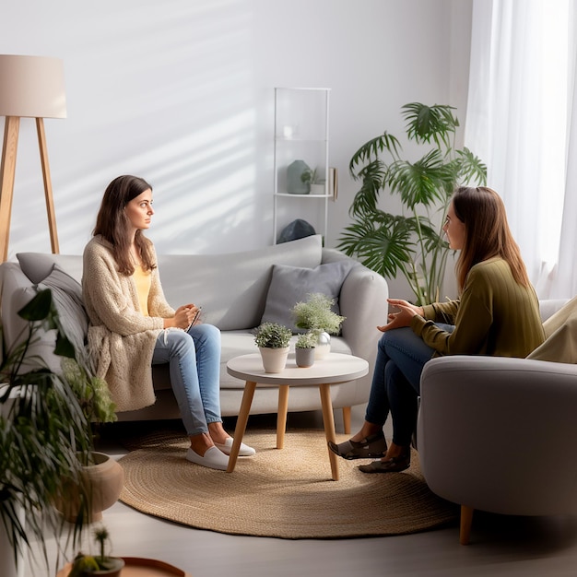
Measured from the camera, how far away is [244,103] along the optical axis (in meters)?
5.51

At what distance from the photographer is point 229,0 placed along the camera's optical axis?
5.40m

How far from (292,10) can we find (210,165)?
1104 mm

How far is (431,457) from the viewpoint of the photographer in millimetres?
2711

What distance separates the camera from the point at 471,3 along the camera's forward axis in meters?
5.48

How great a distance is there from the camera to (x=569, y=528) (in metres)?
2.87

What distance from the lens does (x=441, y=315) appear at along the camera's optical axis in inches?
137

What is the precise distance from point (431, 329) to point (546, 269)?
165 centimetres

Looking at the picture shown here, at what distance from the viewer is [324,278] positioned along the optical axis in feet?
14.1

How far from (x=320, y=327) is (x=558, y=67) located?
2.02 meters

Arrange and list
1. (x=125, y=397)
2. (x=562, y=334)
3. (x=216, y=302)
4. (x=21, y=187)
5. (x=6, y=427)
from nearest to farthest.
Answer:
(x=6, y=427) → (x=562, y=334) → (x=125, y=397) → (x=216, y=302) → (x=21, y=187)

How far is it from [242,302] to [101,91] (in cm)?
174

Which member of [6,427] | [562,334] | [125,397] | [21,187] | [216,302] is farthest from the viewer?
[21,187]

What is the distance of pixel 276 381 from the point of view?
321 centimetres

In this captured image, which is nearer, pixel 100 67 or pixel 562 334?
pixel 562 334

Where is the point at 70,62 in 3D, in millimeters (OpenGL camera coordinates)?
(-1288, 1338, -5188)

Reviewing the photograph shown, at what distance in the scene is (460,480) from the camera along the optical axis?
2.65 meters

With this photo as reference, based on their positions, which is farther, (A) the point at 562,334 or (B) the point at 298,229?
(B) the point at 298,229

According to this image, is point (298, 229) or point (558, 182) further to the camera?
point (298, 229)

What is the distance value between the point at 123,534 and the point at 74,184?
9.57 feet

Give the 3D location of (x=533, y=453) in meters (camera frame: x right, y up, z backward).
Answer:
(0.70, -0.47, -2.53)

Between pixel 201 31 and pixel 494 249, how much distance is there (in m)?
3.06

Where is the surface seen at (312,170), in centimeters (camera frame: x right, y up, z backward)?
(16, 75, -557)
